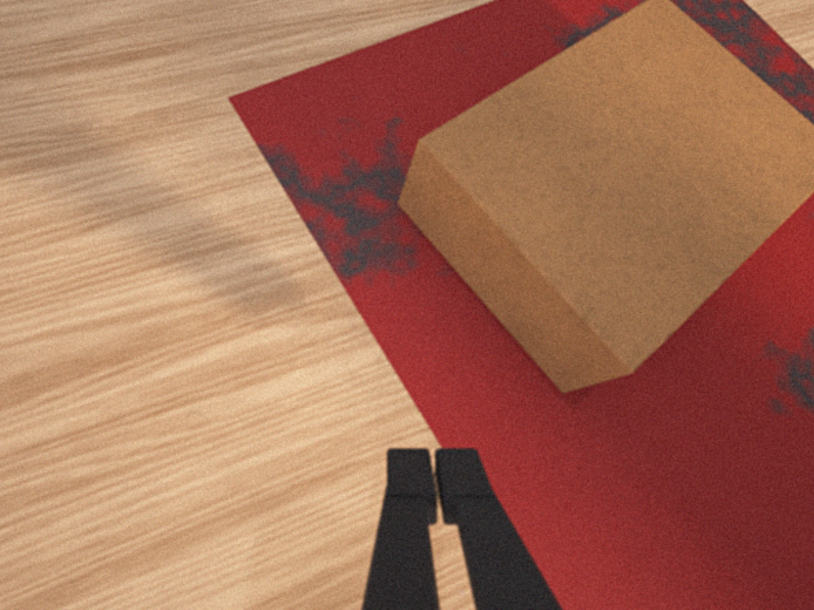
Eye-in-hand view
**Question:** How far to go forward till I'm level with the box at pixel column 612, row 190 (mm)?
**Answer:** approximately 46 mm

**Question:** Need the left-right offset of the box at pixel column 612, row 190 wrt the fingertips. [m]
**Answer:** 0.059 m right

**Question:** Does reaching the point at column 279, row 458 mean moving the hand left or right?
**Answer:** left

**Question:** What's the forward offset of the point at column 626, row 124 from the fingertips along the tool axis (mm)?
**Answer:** approximately 60 mm

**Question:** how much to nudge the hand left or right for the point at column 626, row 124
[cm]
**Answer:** 6.8 cm right

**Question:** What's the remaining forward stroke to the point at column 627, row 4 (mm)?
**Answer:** approximately 153 mm

